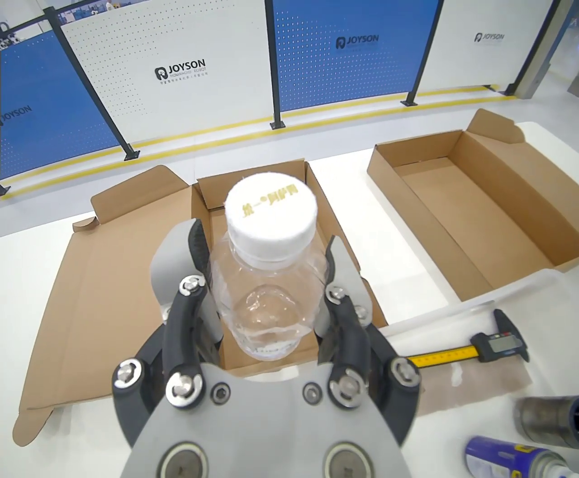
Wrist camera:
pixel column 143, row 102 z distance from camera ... 1.79 metres
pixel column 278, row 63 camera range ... 1.78 metres
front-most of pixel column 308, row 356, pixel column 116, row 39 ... pixel column 308, row 356
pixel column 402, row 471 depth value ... 0.04 metres
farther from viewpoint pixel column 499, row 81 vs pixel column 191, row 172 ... pixel column 499, row 81
